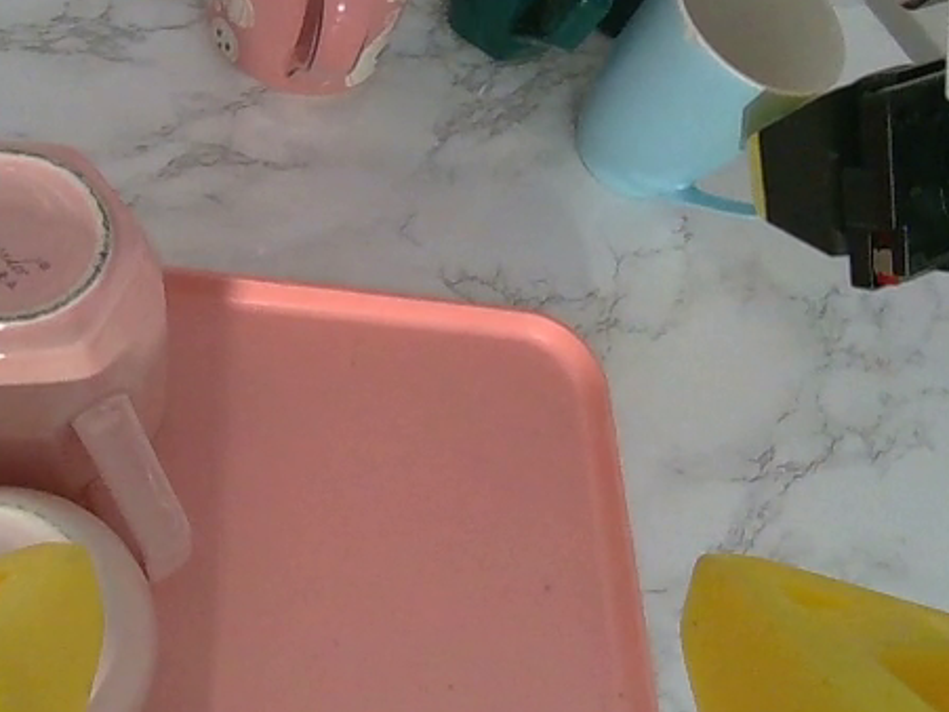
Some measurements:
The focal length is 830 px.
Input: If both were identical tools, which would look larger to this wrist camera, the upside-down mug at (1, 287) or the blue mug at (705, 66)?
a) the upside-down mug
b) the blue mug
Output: a
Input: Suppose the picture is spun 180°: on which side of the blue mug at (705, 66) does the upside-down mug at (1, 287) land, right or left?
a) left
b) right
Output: b
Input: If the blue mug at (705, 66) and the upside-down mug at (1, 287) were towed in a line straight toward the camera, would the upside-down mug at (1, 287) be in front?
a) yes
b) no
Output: a
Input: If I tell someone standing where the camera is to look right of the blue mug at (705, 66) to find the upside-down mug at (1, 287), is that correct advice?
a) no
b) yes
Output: a
